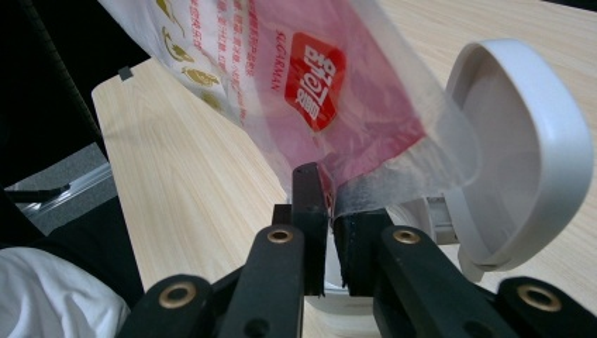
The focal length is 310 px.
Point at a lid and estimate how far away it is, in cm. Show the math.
Location: (513, 209)
Endpoints: (518, 41), (518, 264)
Size in pixels = 264 − 41 = 223 px
Physical size ≈ 7.2 cm
Distance from the camera = focal length × physical size / size in pixels = 310 × 7.2 / 223 = 10.0 cm
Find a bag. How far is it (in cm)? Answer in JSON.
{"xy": [306, 66], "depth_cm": 9.1}
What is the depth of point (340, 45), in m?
0.078
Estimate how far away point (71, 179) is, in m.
1.344
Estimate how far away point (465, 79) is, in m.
0.129
